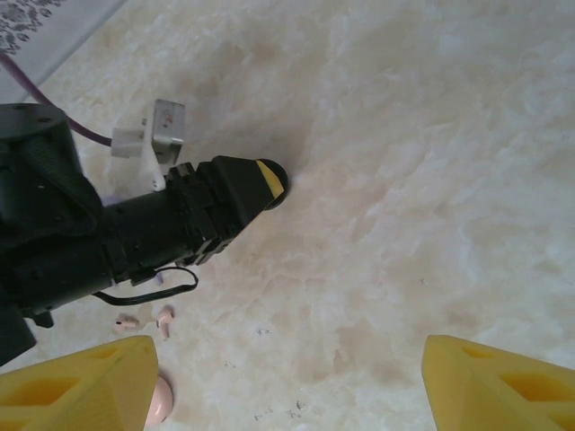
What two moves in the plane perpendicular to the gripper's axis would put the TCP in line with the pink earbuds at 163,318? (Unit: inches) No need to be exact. 5 to the left, 8 down
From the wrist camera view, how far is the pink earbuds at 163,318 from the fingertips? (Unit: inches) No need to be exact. 13
